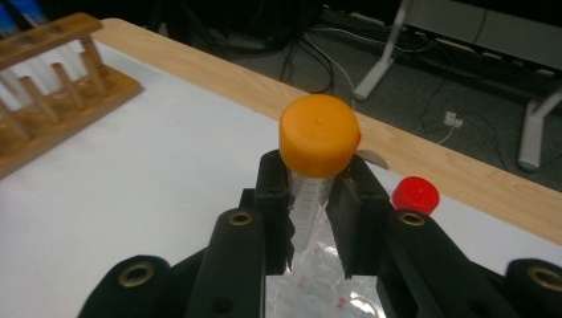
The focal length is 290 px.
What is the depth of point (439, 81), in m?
1.53
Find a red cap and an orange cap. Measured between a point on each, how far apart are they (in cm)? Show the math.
Red cap: at (416, 195), depth ≈ 14.3 cm
Orange cap: at (318, 135), depth ≈ 6.2 cm
Offset across the image ≈ 6.4 cm
Depth offset = 14.3 - 6.2 = 8.1 cm
Straight-line distance = sqrt(offset across the image^2 + depth offset^2) = sqrt(6.4^2 + 8.1^2) = 10.3 cm
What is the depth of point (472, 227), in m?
0.28
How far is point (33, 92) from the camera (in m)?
0.28
